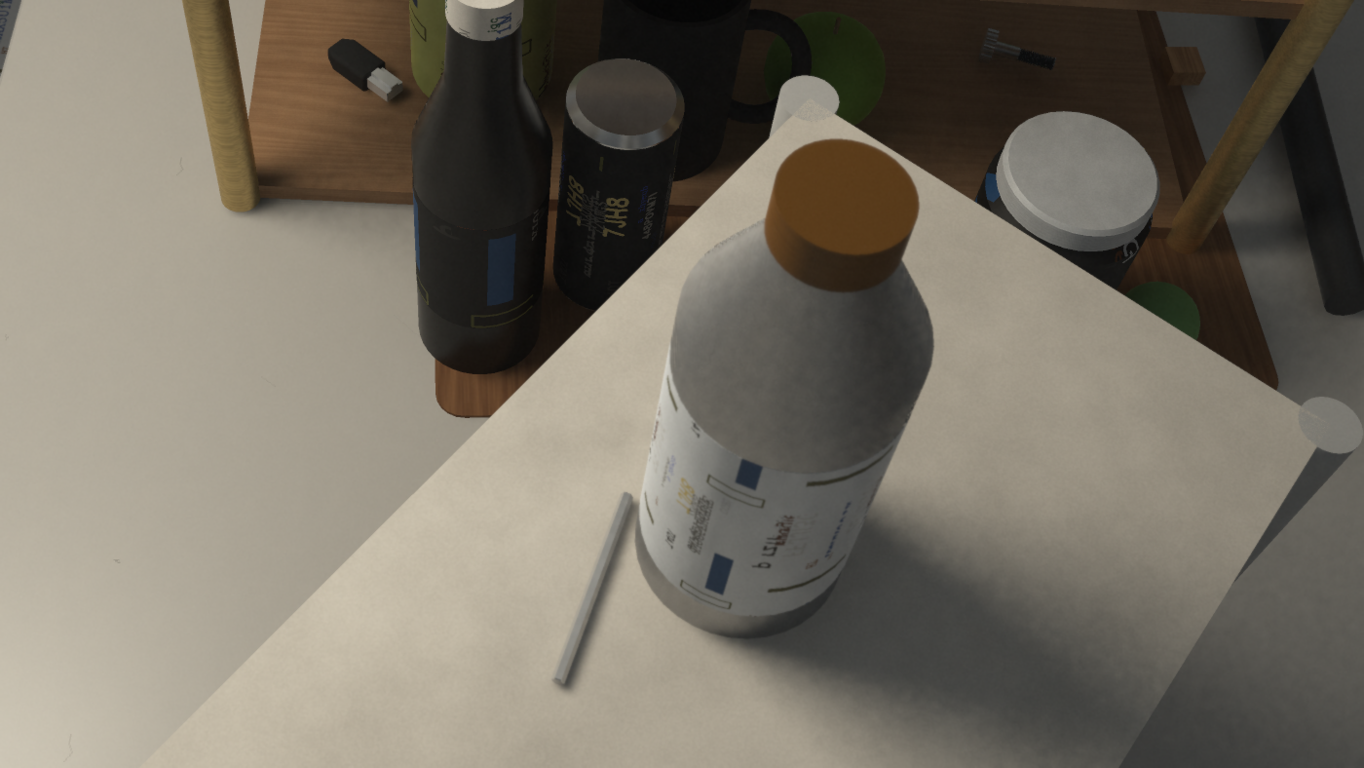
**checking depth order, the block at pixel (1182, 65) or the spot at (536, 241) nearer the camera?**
The spot at (536, 241)

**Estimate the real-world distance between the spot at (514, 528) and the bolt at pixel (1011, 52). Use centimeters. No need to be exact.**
57 centimetres

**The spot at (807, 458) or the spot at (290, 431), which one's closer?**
The spot at (807, 458)

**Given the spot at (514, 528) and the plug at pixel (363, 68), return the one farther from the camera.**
The plug at pixel (363, 68)

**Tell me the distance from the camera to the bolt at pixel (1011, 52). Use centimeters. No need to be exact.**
93 centimetres

